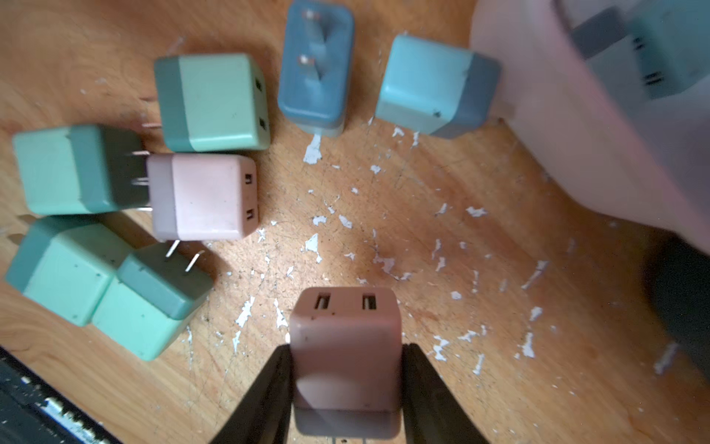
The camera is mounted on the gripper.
> distance from camera to the mauve-pink plug at (346, 334) (mm)? Digits only.
82
> In this picture, how far from the camera is pixel (378, 351) (mm)? Digits only.
82
> Give the 3D distance separating pixel (87, 291) and the mauve-pink plug at (346, 334). Answer in mm. Digits only.
144
> Figure out whether pixel (597, 213) or pixel (402, 72) is nearer the camera.
pixel (402, 72)
> Is pixel (632, 423) less than 310 mm out from the lens? Return a boolean.
True
